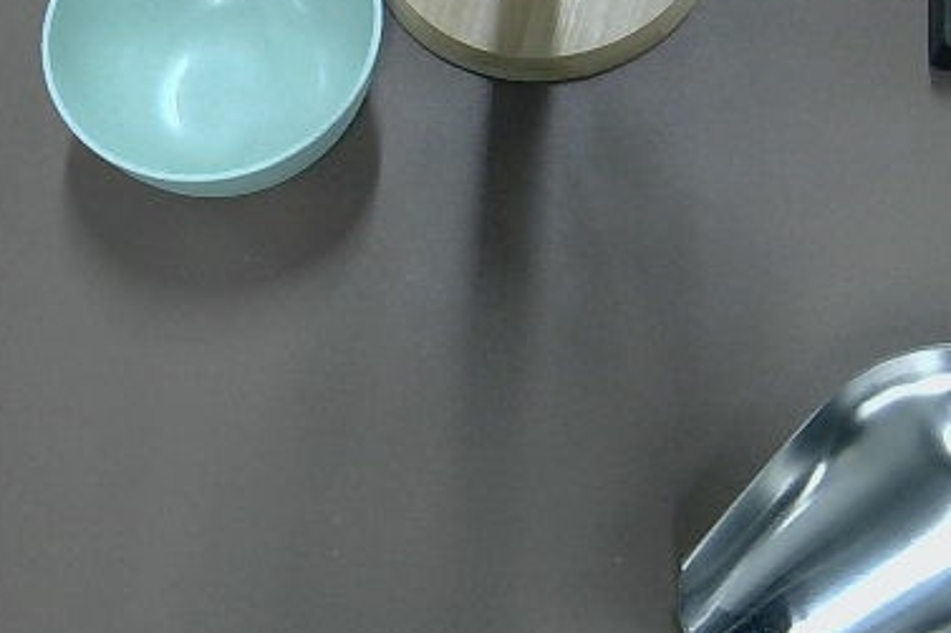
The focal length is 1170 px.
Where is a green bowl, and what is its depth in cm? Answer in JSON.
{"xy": [213, 18], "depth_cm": 50.4}
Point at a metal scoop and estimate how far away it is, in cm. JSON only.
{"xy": [942, 508], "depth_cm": 40.2}
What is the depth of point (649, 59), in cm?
49.0
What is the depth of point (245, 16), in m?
0.50
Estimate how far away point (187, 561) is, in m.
0.45
